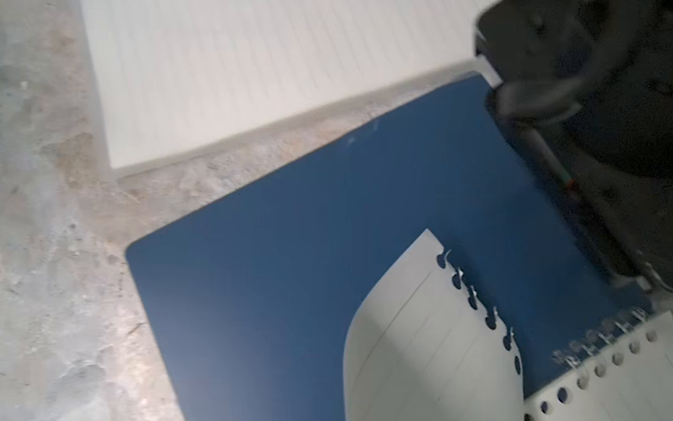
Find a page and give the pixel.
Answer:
(436, 420)

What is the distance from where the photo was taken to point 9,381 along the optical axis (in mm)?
189

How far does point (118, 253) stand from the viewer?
214 mm

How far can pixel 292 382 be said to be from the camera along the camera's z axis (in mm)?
188

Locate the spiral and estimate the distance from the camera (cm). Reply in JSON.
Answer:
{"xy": [601, 333], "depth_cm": 19.7}

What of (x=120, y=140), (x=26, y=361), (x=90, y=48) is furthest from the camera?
(x=90, y=48)

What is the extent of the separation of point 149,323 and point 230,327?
39 millimetres

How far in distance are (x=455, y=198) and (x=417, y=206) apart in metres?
0.020

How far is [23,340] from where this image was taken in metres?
0.197

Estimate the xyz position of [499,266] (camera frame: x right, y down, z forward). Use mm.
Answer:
(80, 26, 209)

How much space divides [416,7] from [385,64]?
0.045 meters

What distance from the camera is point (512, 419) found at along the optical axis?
177 mm

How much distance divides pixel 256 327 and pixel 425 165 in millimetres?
116

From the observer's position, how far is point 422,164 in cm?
23.1

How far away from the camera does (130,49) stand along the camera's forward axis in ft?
0.858

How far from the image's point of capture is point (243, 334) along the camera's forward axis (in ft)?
0.648

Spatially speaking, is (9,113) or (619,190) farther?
(9,113)

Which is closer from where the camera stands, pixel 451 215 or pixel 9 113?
pixel 451 215

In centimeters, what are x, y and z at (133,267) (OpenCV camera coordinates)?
(-10.0, 2.7, 21.0)
